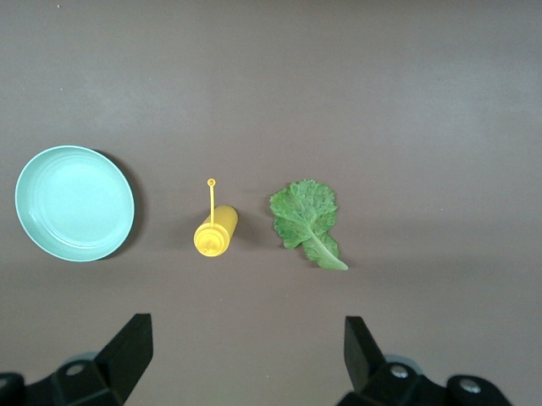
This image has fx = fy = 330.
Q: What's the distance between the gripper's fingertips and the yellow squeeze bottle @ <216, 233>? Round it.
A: Approx. 0.27 metres.
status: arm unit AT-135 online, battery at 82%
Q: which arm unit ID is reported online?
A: The arm unit reported online is AT-135.
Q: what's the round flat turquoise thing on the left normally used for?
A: Serving or holding food.
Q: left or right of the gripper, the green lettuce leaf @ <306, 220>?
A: Right.
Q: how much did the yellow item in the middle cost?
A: Can't tell from the photo.
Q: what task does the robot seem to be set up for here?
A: Probably picking and placing tabletop items.
